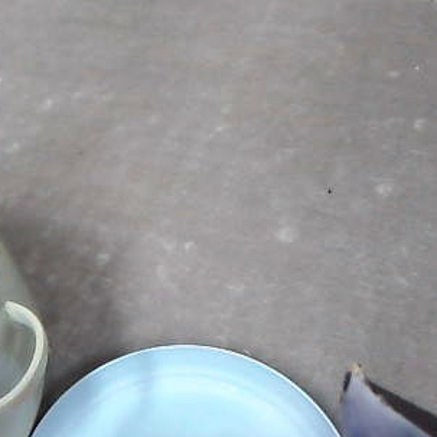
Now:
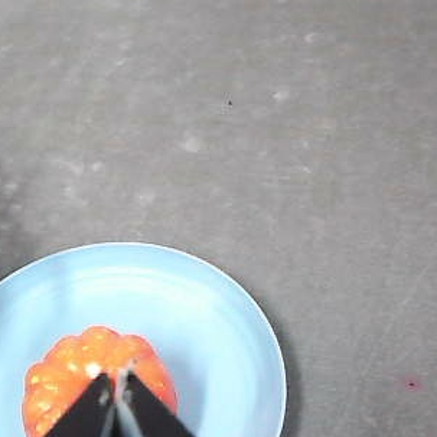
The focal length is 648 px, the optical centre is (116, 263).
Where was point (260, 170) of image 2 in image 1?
[355, 275]
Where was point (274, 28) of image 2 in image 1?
[383, 108]
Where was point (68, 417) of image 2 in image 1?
on the gripper
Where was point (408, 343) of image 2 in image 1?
out of view
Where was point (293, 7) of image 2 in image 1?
[405, 86]
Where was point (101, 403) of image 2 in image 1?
on the gripper
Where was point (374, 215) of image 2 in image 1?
out of view
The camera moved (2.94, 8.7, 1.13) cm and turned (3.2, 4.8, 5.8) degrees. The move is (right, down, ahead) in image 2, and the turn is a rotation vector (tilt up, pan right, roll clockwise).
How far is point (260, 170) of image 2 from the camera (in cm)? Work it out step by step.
In image 1: (355, 275)
Lens distortion: small
Corrected for the turn = (355, 275) rotated by (-3.2, -4.8, -5.8) degrees = (297, 289)
Disparity in y = 289 - 170 = 119 px
Pixels from centre = 289 - 263 = 26 px
Depth = (focal length · move down - pixels from centre · move ahead) / disparity = (648 · 8.7 - 26 · 1.13) / 119 = (5637.6 - 29.38) / 119 = 5608.22 / 119 = 47.1 cm
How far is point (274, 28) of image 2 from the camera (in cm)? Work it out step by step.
In image 1: (383, 108)
Lens distortion: small
Corrected for the turn = (383, 108) rotated by (-3.2, -4.8, -5.8) degrees = (304, 127)
Disparity in y = 127 - 28 = 99 px
Pixels from centre = 127 - 263 = -136 px
Depth = (focal length · move down - pixels from centre · move ahead) / disparity = (648 · 8.7 - (-136) · 1.13) / 99 = (5637.6 - (-153.68)) / 99 = 5791.28 / 99 = 58.5 cm
